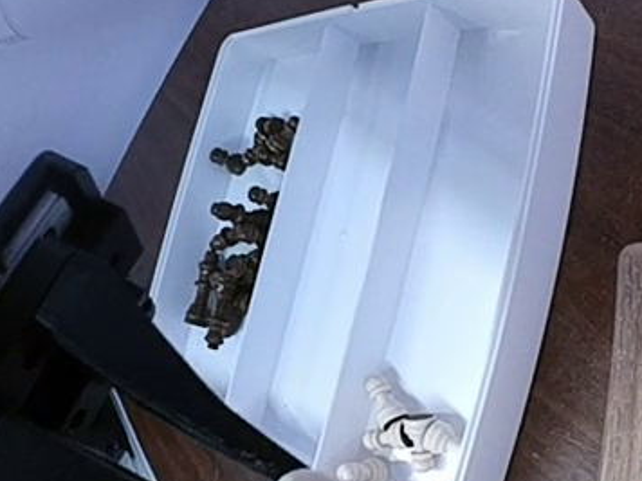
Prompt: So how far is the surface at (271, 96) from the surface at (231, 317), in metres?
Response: approx. 0.168 metres

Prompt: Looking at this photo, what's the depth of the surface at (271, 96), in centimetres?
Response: approx. 44.6 centimetres

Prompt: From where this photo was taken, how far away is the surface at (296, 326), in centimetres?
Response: approx. 36.9 centimetres

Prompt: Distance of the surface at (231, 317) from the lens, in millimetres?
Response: approx. 391 millimetres

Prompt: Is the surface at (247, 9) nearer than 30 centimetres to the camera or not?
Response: no

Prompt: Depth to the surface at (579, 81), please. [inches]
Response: approx. 10.5 inches

